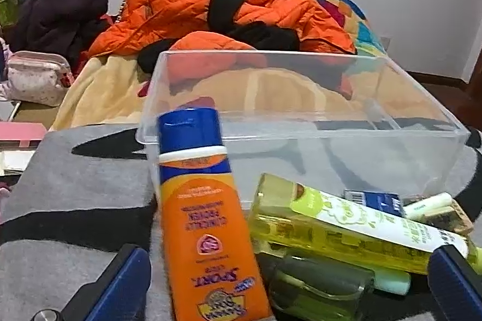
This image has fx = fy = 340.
A vertical partition drawn in the image halfway between the blue cap near (x=186, y=128) and the yellow-green bottle near (x=290, y=214) splits the picture in two. Which part holds the yellow-green bottle near (x=290, y=214): right or left? Format: JSON -> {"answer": "right"}
If the yellow-green bottle near (x=290, y=214) and the blue cap near (x=186, y=128) traded places in a tray, with the yellow-green bottle near (x=290, y=214) moving to where the blue cap near (x=186, y=128) is, which way in the image would the yellow-green bottle near (x=290, y=214) move, right or left? Format: JSON -> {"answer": "left"}
